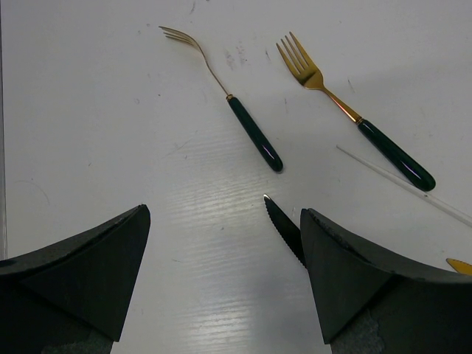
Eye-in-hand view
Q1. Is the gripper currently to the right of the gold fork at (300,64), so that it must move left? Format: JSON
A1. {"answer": false}

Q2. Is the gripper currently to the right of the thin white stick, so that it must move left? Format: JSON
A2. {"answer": false}

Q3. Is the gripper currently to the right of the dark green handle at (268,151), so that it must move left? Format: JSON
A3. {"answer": false}

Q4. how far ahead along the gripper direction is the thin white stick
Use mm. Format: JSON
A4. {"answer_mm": 68}

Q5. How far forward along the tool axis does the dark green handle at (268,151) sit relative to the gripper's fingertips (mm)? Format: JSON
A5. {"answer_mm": 108}

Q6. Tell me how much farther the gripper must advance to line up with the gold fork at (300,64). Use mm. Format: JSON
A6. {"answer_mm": 187}

